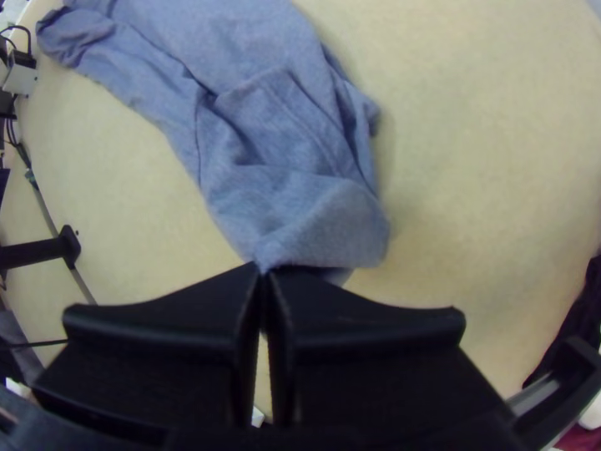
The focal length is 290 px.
Q1. How far is pixel (486, 187) from me, looking through this camera?
A1. About 20.2 centimeters from the camera.

Q2. How far is pixel (492, 171) from me, looking through this camera?
A2. About 19.9 centimeters from the camera.

Q3. How far is pixel (445, 300) from me, looking through this camera?
A3. About 22.2 centimeters from the camera.

Q4. How far is pixel (310, 43) from me, looking through this camera?
A4. About 17.6 centimeters from the camera.

Q5. How far is pixel (64, 157) from me, looking through this camera?
A5. About 28.2 centimeters from the camera.

Q6. How far is pixel (441, 21) from me, looking through this camera?
A6. About 18.5 centimeters from the camera.

Q7. Guess how far pixel (359, 134) is from the lens.
A7. I'd say 19.0 centimeters.

